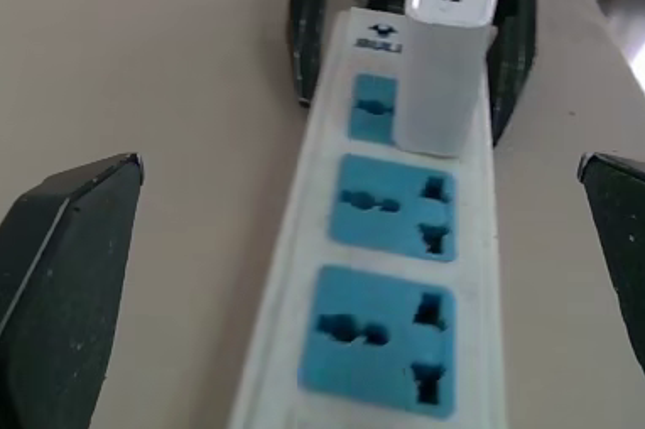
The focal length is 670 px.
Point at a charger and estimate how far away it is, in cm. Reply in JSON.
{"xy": [449, 49], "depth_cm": 17.2}
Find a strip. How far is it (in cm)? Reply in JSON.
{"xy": [390, 347], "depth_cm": 14.6}
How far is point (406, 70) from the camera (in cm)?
18.1
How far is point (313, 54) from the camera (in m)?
0.258
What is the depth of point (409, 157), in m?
0.194
